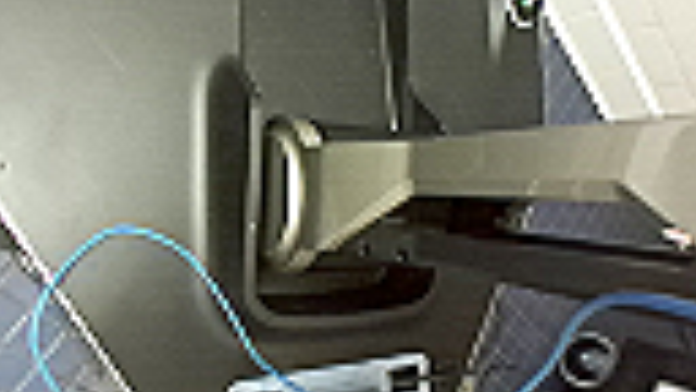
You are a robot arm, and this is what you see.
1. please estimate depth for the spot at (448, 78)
58 centimeters
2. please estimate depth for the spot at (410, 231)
30 centimeters
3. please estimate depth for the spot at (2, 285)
59 centimeters
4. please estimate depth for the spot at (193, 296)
39 centimeters
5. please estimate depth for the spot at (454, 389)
53 centimeters
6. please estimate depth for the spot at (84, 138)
36 centimeters
